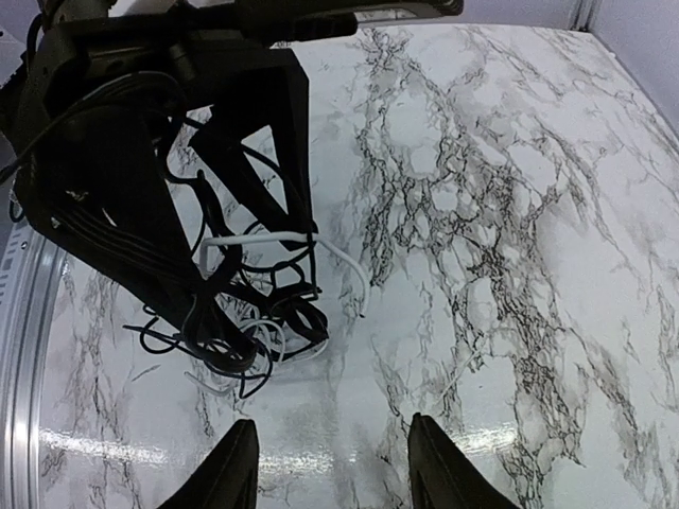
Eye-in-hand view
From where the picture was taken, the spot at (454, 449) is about 0.074 m away.
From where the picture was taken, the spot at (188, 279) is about 0.099 m away.
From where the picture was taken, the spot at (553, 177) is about 0.282 m away.
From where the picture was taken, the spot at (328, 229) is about 0.282 m away.
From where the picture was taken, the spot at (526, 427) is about 0.196 m away.
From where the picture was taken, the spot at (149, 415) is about 0.227 m away.
